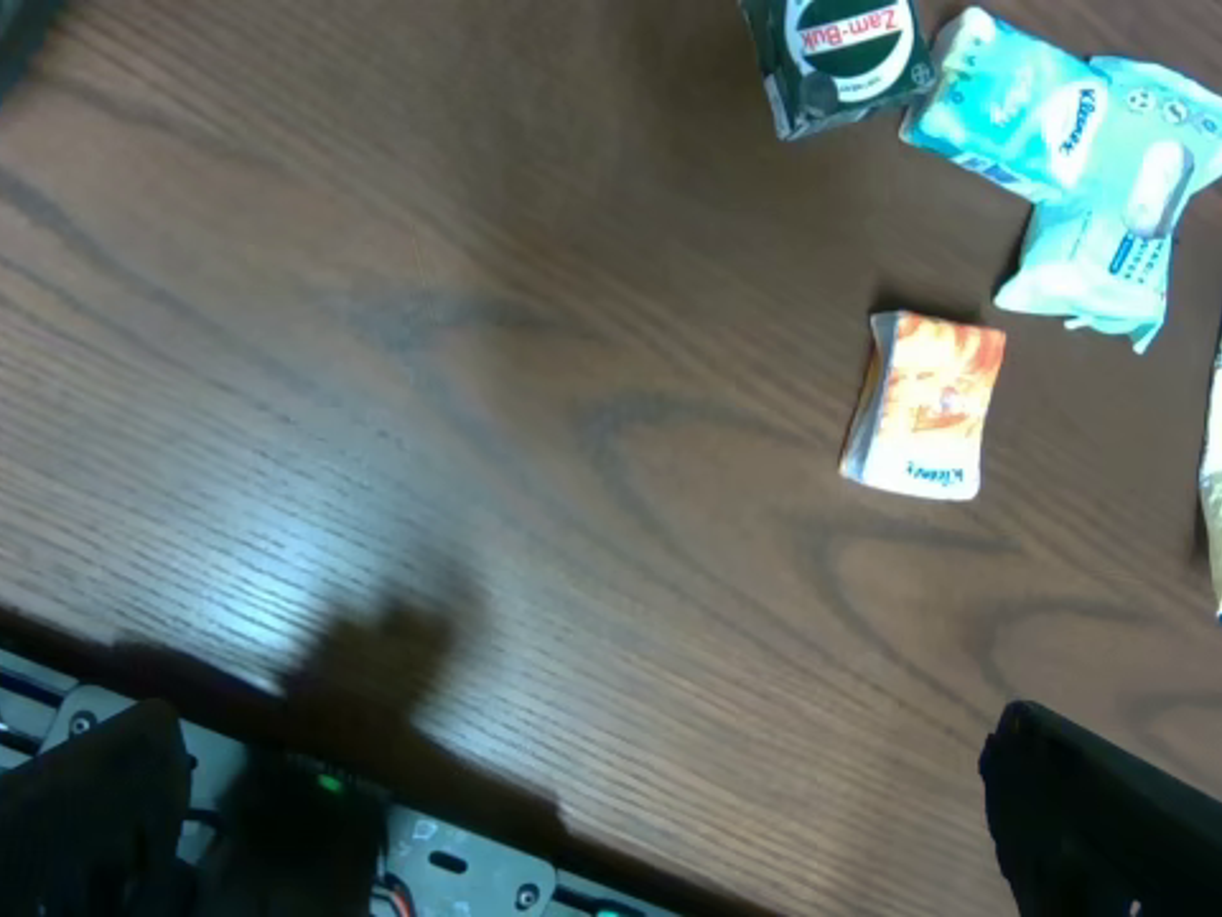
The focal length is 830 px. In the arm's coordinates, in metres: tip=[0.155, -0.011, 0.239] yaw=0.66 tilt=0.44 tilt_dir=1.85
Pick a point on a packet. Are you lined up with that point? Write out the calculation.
Packet: at (1174, 138)
Spot straight below the gripper: (471, 509)
Gap right in the picture ≈ 0.294 m
Gap up in the picture ≈ 0.160 m
Picture right, in the arm's axes = (cos(yaw), sin(yaw)) = (cos(0.66), sin(0.66)) = (0.790, 0.613)
Picture up, in the arm's axes = (-sin(yaw), cos(yaw)) = (-0.613, 0.790)
Move = gap right × picture right + gap up × picture up = 0.294 × (0.790, 0.613) + 0.160 × (-0.613, 0.790) = (0.134, 0.307) m
Goal = tip + move = (0.155, -0.011) + (0.134, 0.307) = (0.289, 0.296) m
Length of the move = √(0.134² + 0.307²) = 0.335 m
Lined up (within 0.02 m)? 0.335 ≥ 0.02, so no
